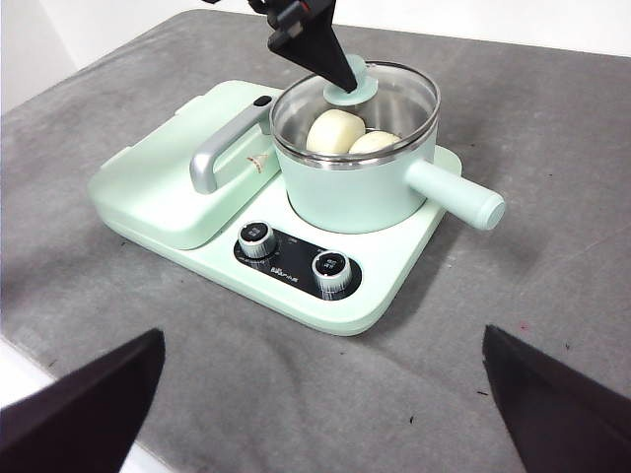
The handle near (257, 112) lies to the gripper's left.
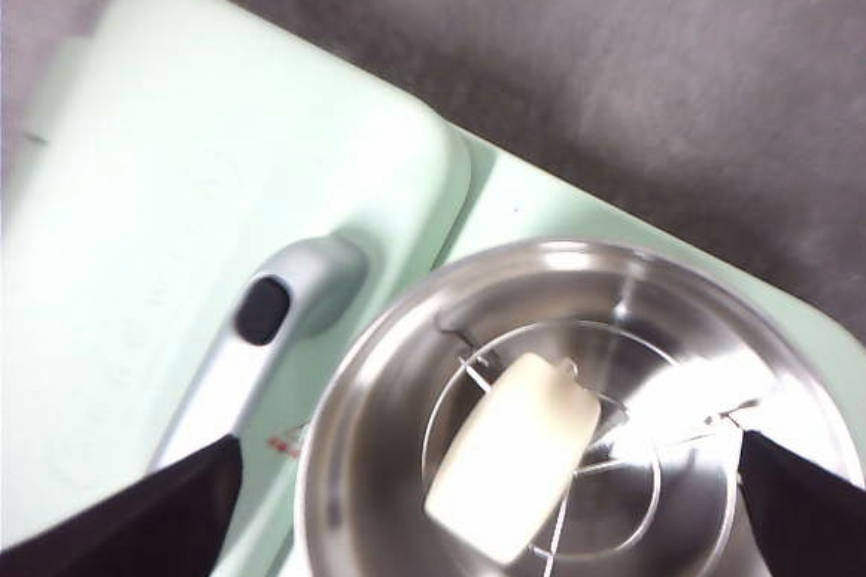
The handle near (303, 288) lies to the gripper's left.
